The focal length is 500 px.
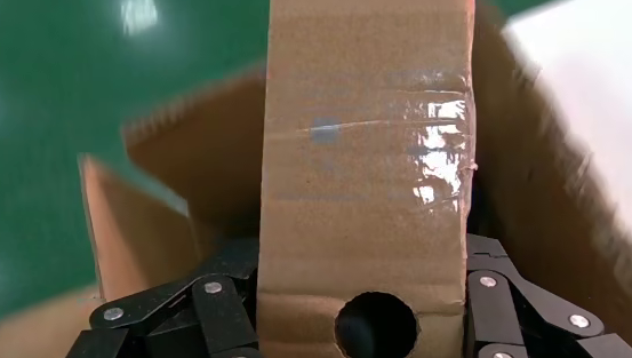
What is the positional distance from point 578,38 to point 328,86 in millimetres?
455

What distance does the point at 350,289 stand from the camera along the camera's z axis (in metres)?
0.12

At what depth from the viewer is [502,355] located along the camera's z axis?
0.306 ft

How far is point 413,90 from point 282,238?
0.160 ft

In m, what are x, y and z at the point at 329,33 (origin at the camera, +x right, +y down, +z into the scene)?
(0.004, -0.037, 0.129)

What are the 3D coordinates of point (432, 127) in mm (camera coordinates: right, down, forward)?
(29, -13, 122)

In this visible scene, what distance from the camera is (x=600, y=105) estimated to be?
465mm

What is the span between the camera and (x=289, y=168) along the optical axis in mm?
125

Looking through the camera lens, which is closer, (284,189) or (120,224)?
(284,189)

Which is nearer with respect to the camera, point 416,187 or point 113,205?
point 416,187

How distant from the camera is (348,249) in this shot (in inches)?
4.74

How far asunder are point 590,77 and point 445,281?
0.45m

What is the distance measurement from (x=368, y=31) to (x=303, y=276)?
6.4 centimetres

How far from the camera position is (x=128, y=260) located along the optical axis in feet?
1.22

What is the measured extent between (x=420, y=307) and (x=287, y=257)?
0.03 meters

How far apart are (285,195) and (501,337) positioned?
0.06m

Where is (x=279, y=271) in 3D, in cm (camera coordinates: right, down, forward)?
(-0.9, 2.3, 12.2)

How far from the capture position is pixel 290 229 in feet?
0.40

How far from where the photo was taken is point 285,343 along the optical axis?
12.0 centimetres

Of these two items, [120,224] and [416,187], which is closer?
[416,187]

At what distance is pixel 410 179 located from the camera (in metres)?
0.12
